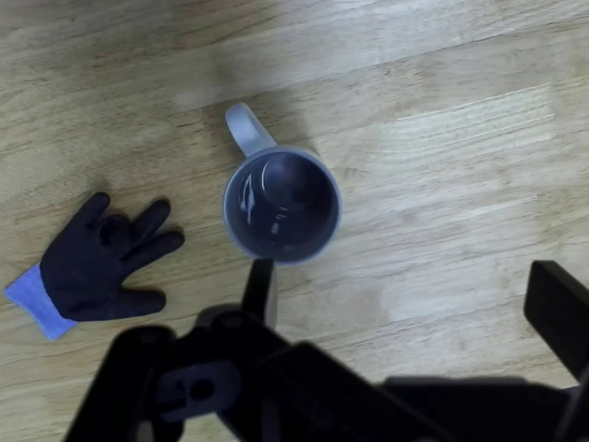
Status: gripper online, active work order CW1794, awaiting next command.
Compute the depth of the black glove at (81, 266) in camera coordinates. (Unit: millimetres) Number only. 467
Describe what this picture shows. A mug and a dark glove rest on a light wooden surface, with black gripper parts visible along the bottom and right edges.
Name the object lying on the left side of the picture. It is a dark glove with a blue cuff.
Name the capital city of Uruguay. Montevideo
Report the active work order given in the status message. CW1794
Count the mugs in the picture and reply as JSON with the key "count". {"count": 1}
